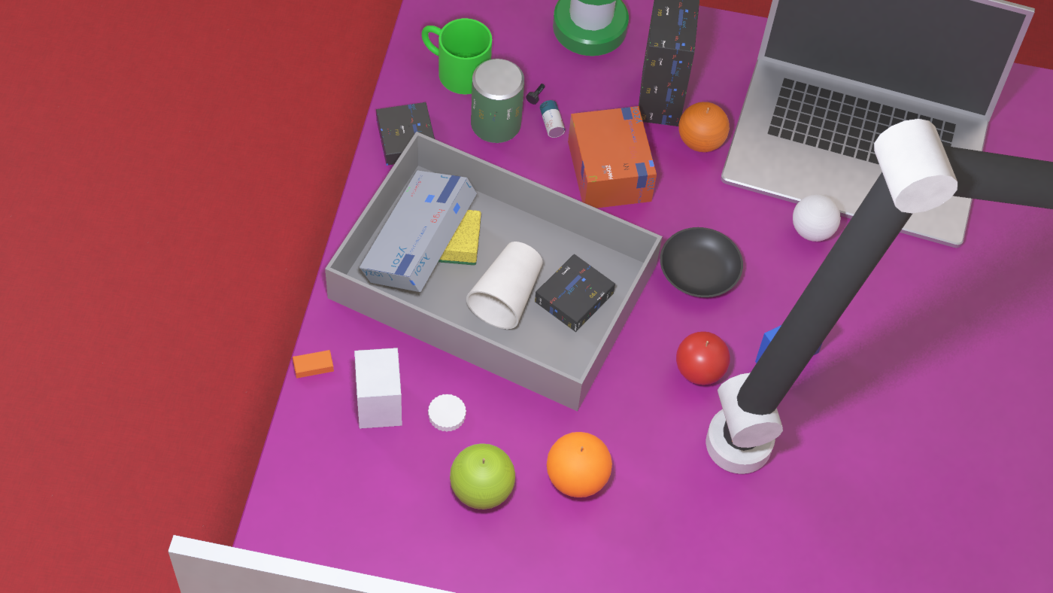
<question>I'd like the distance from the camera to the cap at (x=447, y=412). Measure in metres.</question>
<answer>2.30 m</answer>
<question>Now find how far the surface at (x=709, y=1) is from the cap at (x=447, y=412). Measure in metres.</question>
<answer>1.59 m</answer>
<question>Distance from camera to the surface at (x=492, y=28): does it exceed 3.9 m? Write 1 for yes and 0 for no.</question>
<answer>0</answer>
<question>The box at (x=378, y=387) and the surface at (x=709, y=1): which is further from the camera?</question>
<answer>the surface at (x=709, y=1)</answer>
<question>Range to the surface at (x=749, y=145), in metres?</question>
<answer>2.56 m</answer>
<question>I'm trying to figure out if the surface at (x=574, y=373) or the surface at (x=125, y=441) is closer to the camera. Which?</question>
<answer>the surface at (x=574, y=373)</answer>
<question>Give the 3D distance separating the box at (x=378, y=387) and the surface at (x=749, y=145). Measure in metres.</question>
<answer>0.70 m</answer>
